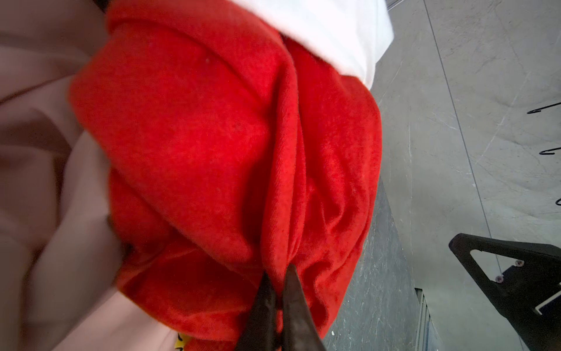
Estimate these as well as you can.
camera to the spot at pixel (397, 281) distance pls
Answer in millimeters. Around 456 mm.
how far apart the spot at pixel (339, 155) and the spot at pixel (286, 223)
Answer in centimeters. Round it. Roughly 5 cm in a straight line.
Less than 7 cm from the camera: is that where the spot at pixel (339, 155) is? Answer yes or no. No.
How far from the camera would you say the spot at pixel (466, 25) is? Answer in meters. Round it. I'd say 0.41 m.
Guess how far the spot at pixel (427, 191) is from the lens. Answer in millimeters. Approximately 519 mm.
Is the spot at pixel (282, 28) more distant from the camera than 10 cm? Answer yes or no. No.
